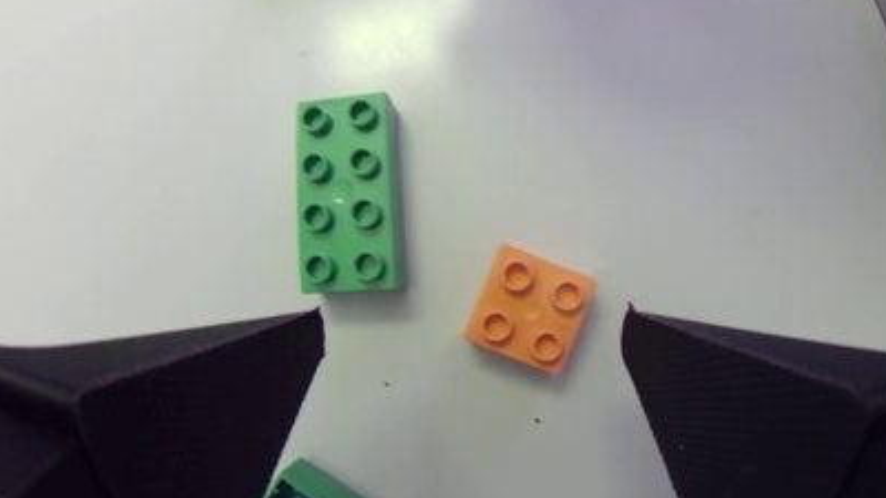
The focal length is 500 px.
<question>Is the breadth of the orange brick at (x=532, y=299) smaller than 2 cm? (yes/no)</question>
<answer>no</answer>
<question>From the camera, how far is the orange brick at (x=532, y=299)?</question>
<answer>~14.8 cm</answer>
